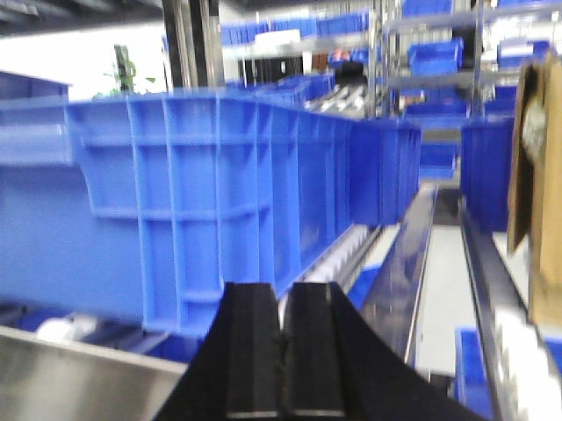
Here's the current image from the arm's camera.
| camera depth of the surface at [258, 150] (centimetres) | 32.6 |
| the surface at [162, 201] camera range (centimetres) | 29.5 |
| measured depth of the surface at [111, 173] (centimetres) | 30.7 |
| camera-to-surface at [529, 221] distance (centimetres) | 37.9 |
